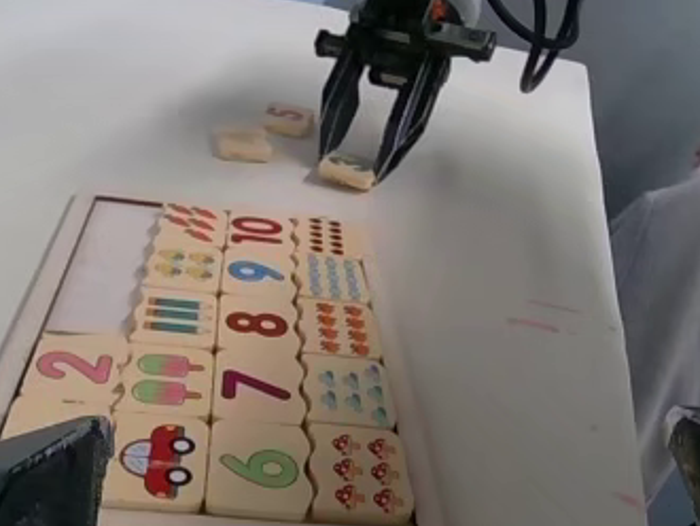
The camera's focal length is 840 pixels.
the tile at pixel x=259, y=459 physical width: 25 mm
